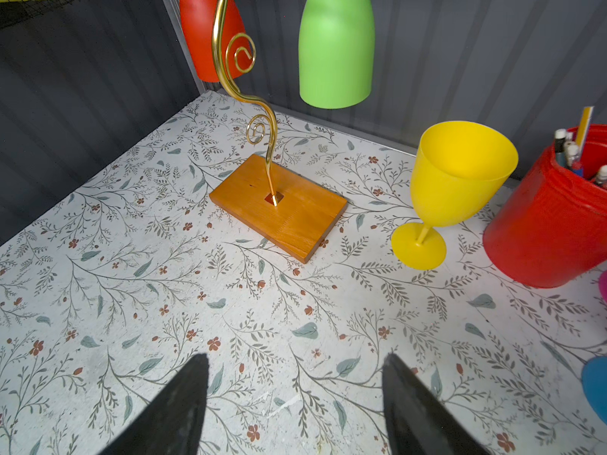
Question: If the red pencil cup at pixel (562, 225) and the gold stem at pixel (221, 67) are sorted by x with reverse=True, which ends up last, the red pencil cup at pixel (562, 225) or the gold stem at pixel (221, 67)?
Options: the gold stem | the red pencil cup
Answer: the gold stem

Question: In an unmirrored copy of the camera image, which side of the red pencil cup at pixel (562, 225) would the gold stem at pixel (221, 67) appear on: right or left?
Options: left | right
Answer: left

